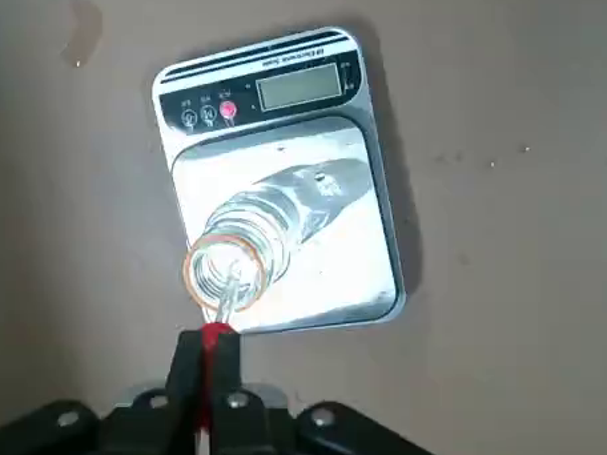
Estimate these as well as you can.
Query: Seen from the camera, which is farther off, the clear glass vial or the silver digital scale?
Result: Probably the silver digital scale.
